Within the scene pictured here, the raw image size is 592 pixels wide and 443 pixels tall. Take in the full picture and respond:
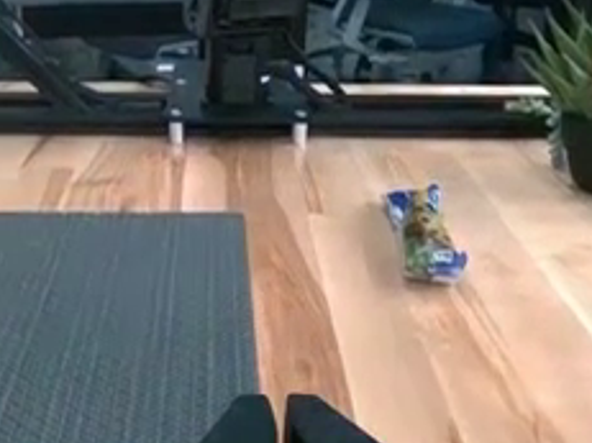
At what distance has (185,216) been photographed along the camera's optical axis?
566 mm

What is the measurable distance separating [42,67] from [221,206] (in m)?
0.25

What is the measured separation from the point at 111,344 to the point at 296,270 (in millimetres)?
131

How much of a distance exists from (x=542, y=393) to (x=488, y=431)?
0.147ft

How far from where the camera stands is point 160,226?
546mm

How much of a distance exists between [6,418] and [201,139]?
15.90 inches

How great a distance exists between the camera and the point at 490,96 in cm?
81.7

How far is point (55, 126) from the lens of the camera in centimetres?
72.9

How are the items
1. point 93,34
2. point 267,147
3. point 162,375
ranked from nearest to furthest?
point 162,375, point 267,147, point 93,34

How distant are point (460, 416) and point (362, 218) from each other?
8.77 inches

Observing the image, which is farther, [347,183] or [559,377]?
[347,183]

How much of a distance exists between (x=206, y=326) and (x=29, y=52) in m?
0.40

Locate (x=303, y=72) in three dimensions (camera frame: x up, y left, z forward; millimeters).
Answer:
(131, -4, 763)

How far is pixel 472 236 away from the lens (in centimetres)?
56.1

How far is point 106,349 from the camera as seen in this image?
0.40 metres

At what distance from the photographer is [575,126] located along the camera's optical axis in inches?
25.29

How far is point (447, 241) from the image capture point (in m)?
0.51

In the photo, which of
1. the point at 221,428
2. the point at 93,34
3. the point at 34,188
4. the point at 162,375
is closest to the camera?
the point at 221,428

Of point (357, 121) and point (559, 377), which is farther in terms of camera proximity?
point (357, 121)

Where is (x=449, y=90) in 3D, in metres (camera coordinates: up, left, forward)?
(0.124, -0.144, 0.842)

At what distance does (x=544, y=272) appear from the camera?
0.52 meters

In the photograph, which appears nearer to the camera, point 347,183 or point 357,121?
point 347,183

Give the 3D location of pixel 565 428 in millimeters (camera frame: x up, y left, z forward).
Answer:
(-91, -116, 374)
